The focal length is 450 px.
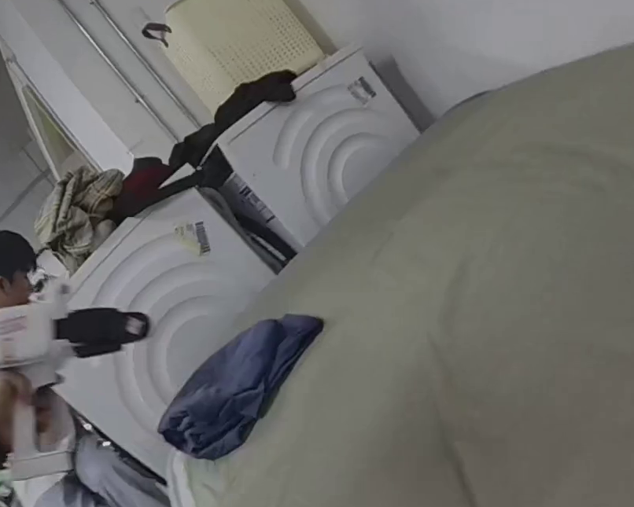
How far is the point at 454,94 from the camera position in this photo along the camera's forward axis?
133.0cm

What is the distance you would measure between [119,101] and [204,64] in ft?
2.490

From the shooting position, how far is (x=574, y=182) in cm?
37.9

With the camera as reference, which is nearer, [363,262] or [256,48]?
[363,262]

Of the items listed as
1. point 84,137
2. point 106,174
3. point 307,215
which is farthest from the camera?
point 84,137

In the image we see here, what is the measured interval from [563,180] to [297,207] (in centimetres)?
83.6

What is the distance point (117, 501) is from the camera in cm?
95.5

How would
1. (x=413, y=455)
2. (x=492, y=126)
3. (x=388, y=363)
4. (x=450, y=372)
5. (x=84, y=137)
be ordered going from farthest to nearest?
1. (x=84, y=137)
2. (x=492, y=126)
3. (x=388, y=363)
4. (x=450, y=372)
5. (x=413, y=455)

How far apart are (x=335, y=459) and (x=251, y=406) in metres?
0.189

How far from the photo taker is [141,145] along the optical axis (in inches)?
75.94

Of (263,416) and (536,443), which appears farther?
(263,416)

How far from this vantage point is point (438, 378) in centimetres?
30.1

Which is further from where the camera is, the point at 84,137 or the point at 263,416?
the point at 84,137

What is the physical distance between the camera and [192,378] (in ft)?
2.106

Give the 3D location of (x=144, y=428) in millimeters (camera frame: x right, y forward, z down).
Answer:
(-422, 960, 379)

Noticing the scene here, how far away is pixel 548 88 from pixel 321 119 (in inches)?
25.03

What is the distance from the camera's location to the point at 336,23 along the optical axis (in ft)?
4.861

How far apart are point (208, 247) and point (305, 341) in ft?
1.979

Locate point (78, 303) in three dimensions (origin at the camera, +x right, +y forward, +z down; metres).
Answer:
(-0.542, 0.935, 0.086)

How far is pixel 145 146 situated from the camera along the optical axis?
1.935 meters

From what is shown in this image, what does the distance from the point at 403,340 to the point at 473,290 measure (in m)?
0.075

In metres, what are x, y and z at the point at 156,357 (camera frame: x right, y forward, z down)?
(-0.379, 0.994, 0.220)

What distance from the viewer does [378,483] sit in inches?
10.21
